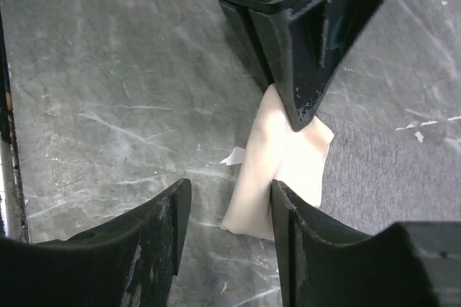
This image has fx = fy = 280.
From the camera's view, to reach the white fleck near (235, 158), which way must the grey cloth near (396, 179) travel horizontally?
Left
If we drive the gripper forward 2.2 inches, do the fingertips stop short of the point where they'd be even with the grey cloth near (396, 179)?
Nope
